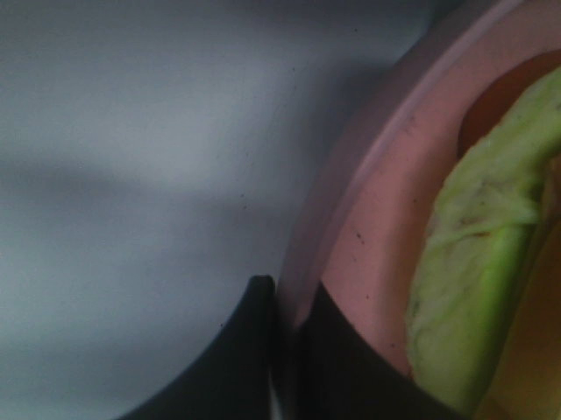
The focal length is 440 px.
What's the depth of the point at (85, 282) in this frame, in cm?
17.5 cm

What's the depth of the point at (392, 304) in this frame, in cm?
13.4 cm

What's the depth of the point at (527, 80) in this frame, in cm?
12.2 cm

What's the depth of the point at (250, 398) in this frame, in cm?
6.5 cm

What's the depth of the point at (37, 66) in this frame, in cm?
15.2 cm

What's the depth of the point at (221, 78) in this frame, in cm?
18.4 cm

